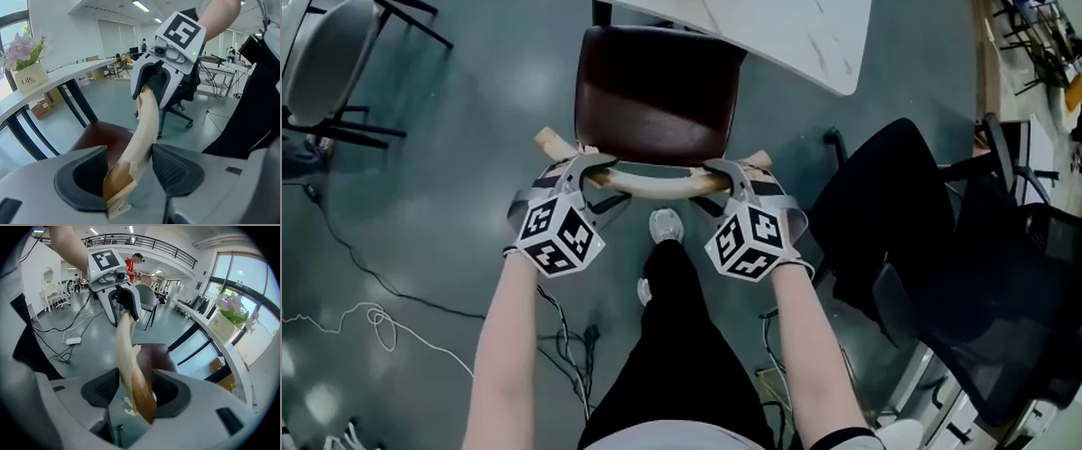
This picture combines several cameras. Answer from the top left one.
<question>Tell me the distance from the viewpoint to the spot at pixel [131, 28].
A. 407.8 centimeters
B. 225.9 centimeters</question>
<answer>A</answer>
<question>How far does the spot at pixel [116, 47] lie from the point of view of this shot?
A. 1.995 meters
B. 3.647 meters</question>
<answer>B</answer>
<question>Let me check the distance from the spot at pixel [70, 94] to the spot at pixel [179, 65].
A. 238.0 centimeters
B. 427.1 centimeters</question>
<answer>A</answer>
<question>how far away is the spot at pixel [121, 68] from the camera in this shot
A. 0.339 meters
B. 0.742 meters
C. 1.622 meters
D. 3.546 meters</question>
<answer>D</answer>
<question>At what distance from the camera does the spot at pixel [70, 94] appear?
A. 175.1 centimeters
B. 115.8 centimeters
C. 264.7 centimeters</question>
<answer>A</answer>
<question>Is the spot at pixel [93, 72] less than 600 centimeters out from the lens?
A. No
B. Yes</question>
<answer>B</answer>
